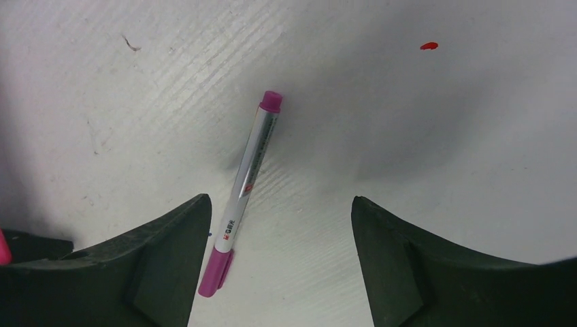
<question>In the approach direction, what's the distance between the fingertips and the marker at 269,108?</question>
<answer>3.0 cm</answer>
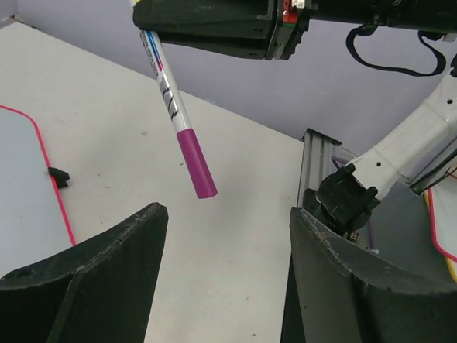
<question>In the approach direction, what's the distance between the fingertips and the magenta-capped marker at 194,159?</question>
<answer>4.9 cm</answer>
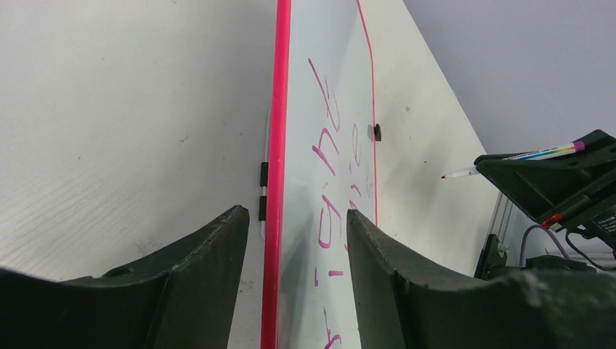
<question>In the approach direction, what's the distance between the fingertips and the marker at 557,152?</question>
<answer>14.2 cm</answer>
